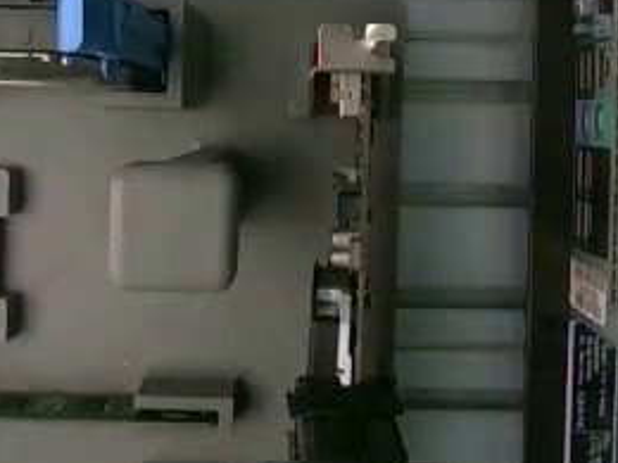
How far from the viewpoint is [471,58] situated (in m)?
0.356

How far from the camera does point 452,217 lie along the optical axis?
364 millimetres

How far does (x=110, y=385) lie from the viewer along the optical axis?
1.203 feet

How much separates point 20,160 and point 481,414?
20.3 centimetres

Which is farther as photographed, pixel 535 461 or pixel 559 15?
pixel 535 461

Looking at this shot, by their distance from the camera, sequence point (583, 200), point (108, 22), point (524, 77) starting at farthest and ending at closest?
point (524, 77) > point (583, 200) > point (108, 22)

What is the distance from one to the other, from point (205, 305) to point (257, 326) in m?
0.022

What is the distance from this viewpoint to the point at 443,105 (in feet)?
1.177

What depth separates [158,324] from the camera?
36.4 cm

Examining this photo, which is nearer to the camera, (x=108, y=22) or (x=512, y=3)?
(x=108, y=22)

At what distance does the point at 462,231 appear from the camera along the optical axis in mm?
365

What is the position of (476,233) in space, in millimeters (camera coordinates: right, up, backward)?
(65, 0, -365)

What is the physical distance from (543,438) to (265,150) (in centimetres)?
14.9

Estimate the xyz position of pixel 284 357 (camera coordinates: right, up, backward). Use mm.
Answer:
(-10, -48, -366)

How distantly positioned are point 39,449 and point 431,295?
0.163 meters

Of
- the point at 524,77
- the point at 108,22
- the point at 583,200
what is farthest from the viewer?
the point at 524,77

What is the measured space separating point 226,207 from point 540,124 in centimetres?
16.5

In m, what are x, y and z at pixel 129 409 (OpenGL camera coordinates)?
(-0.066, -0.065, -0.351)

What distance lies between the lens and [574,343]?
352 millimetres

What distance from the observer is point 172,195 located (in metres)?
0.216

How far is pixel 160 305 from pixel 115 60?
0.150 metres

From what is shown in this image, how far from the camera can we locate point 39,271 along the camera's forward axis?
360 millimetres
